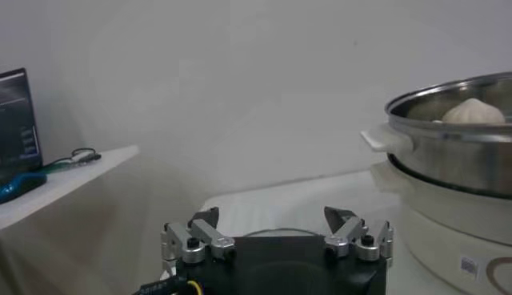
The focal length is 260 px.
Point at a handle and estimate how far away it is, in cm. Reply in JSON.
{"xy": [386, 140], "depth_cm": 32.8}
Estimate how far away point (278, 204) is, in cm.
64.6
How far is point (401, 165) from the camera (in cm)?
34.8
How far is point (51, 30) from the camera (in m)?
0.696
